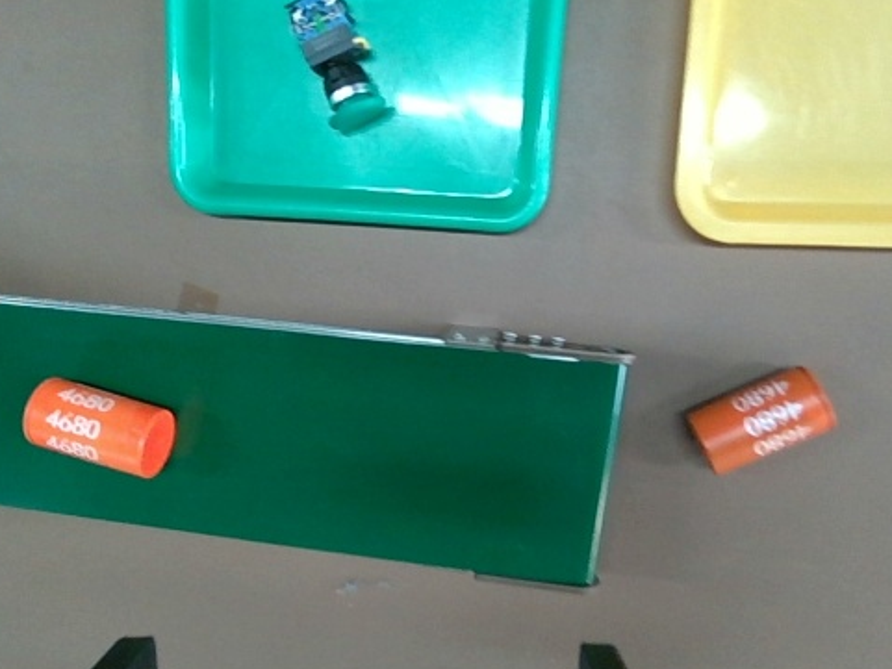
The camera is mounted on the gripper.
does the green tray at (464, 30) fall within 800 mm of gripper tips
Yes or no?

yes

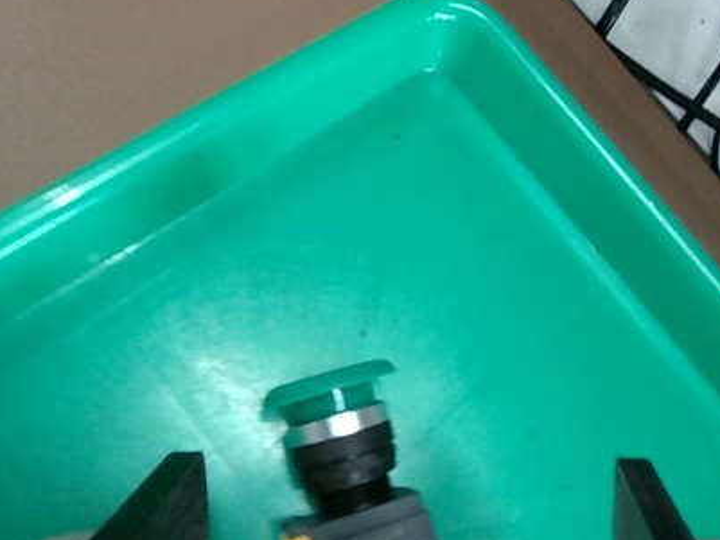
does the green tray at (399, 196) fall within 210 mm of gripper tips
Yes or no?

yes

